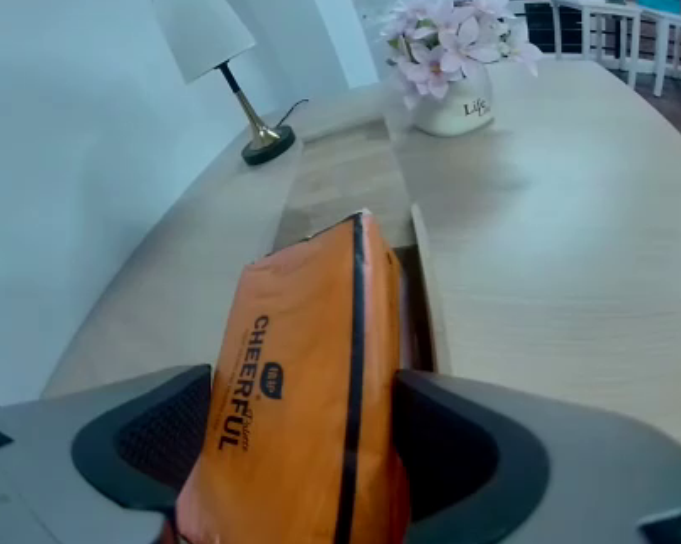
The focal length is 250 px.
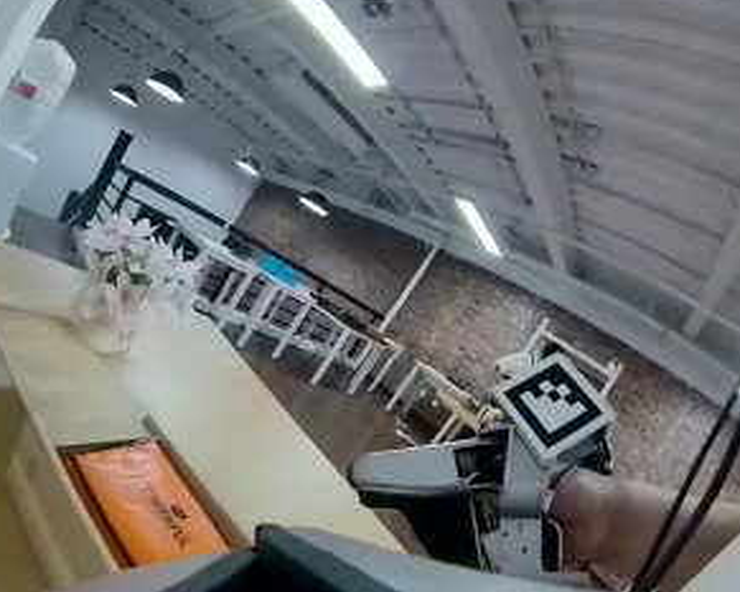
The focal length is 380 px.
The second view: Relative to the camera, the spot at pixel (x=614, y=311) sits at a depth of 454 cm.
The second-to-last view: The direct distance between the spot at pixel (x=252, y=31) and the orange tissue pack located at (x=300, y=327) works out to 112 cm.
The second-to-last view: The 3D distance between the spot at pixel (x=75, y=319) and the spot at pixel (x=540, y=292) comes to 73 cm.
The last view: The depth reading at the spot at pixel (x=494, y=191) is 435 cm.
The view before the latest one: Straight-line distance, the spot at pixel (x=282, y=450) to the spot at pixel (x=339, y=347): 4 cm.
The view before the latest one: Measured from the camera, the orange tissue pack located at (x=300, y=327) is 9 cm away.
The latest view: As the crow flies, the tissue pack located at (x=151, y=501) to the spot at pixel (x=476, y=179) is 456 cm.
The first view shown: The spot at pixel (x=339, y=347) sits 8 cm from the camera.
